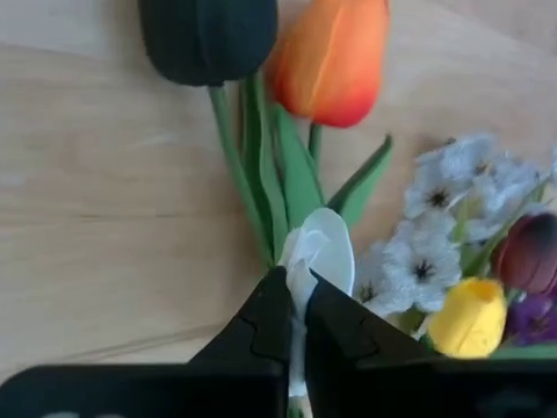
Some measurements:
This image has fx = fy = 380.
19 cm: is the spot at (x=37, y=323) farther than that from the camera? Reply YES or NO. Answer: NO
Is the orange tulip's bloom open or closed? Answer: The orange tulip's bloom is closed.
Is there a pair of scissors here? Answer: No, there isn't.
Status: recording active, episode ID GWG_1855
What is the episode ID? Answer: GWG_1855
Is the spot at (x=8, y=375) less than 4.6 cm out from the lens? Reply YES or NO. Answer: NO
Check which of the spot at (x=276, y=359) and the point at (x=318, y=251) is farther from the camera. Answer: The point at (x=318, y=251)
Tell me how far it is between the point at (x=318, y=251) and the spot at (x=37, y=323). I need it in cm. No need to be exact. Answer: About 9 cm
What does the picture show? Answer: A dark gripper is at a white petal-like object among tulips and other flowers on a light wooden surface.
